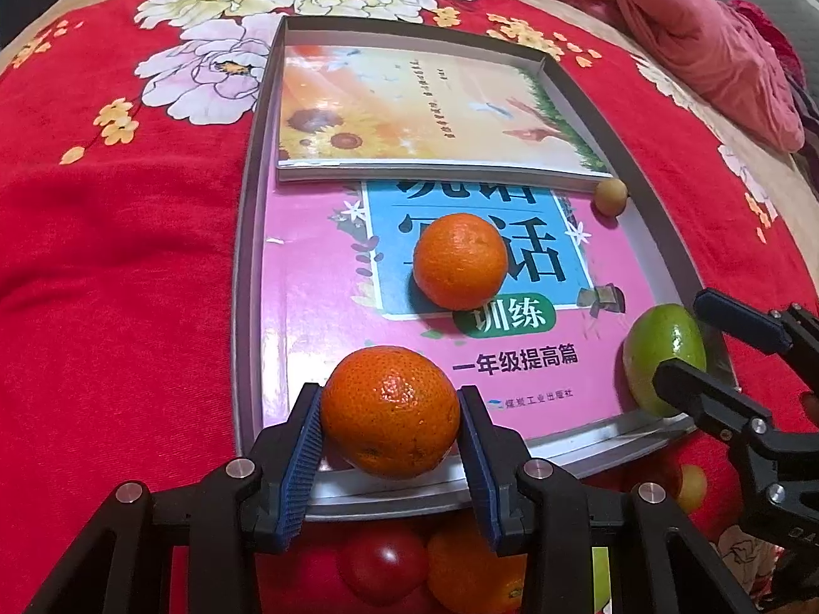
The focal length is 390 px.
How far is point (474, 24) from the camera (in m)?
0.31
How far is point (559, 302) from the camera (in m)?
0.17
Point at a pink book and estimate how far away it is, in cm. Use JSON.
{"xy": [327, 318], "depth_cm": 15.0}
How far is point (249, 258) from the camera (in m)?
0.14
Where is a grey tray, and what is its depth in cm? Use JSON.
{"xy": [255, 218], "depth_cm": 15.0}
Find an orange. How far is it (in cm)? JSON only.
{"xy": [391, 412], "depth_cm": 9.8}
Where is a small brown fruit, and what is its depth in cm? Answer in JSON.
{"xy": [613, 196], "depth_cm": 20.1}
